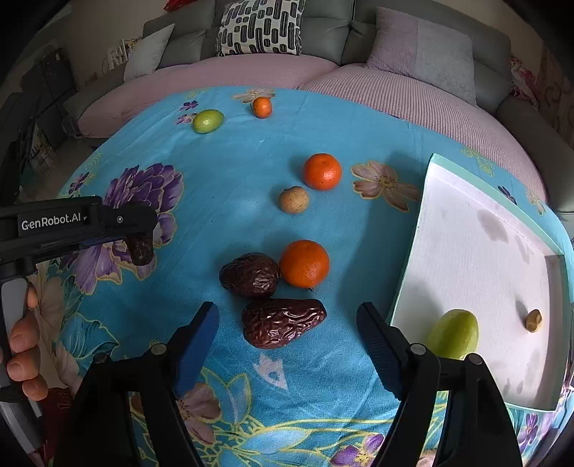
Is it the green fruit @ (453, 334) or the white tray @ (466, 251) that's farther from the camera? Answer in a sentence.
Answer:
That's the white tray.
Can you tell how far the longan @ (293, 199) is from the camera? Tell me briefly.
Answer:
18.4 cm from the camera.
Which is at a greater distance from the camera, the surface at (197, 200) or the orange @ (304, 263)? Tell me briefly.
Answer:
Looks like the surface at (197, 200).
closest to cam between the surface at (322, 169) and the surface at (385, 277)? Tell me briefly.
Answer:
Going with the surface at (385, 277).
